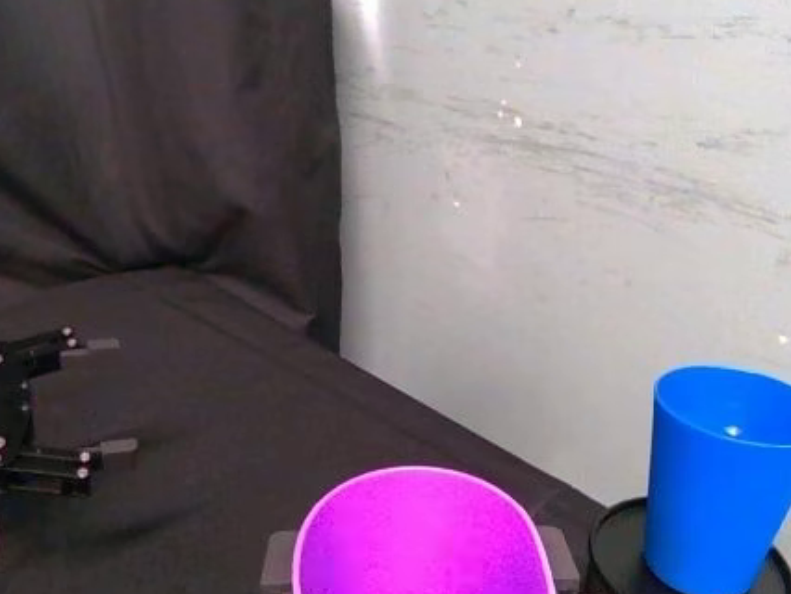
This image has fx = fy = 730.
Q1. Can u tell how long the blue cup at (712,526) is
A rough figure will do.
A1. close to 0.10 metres

Q2. What's the distance to the purple cup at (424,585) from the camera position? A rough figure will do.
A2. Around 0.17 metres.

